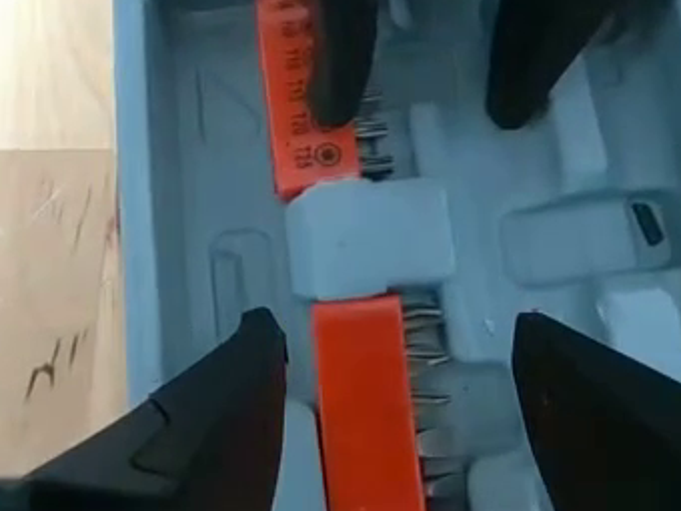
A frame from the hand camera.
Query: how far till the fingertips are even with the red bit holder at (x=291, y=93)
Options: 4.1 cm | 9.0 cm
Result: 4.1 cm
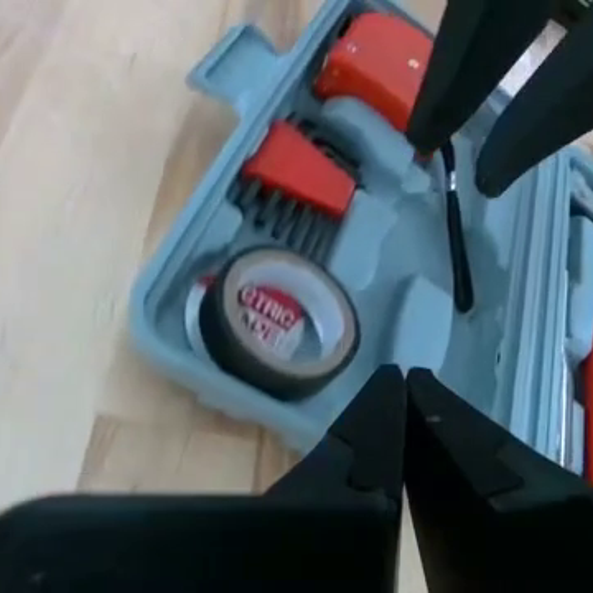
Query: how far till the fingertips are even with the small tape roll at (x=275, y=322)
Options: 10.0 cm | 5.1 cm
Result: 5.1 cm
